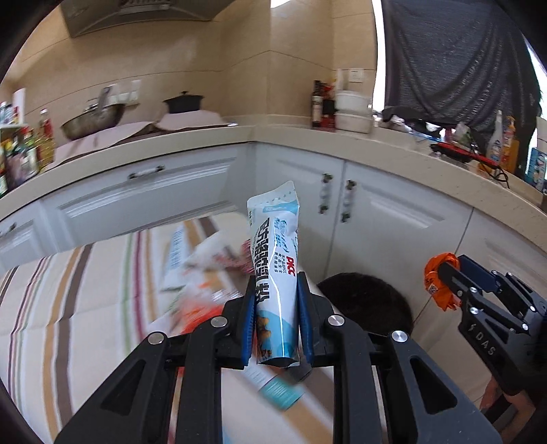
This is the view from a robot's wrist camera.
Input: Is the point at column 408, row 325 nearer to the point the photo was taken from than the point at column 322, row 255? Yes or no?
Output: Yes.
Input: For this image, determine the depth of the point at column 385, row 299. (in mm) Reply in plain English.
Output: The z-distance from the camera to the point at column 385, row 299 is 506 millimeters.
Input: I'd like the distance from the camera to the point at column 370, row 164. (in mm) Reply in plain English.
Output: The point at column 370, row 164 sits 433 millimeters from the camera.
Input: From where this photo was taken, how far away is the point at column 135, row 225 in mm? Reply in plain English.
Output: The distance between the lens and the point at column 135, row 225 is 587 millimeters.
